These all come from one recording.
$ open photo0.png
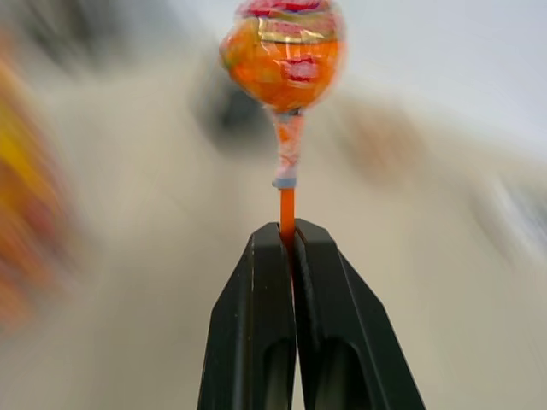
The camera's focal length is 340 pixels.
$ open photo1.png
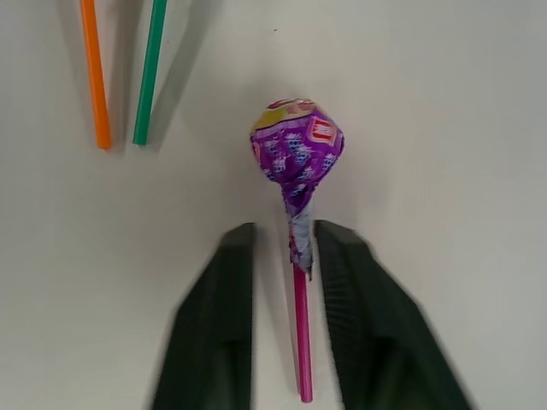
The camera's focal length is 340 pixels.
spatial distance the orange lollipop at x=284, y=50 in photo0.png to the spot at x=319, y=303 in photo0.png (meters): 0.071
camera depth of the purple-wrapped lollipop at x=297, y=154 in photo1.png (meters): 0.082
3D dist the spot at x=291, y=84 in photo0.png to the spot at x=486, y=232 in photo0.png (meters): 0.355
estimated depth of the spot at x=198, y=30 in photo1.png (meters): 0.098
